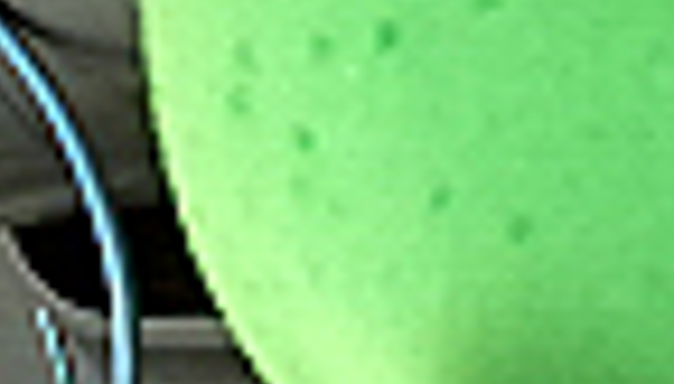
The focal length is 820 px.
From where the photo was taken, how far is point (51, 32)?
6.87 inches

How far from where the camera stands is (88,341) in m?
0.332

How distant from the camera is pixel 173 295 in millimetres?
277

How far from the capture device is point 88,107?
184 mm

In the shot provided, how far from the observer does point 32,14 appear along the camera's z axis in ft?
0.571

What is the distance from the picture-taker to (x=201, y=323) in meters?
0.279

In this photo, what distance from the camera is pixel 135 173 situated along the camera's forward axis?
0.203 metres
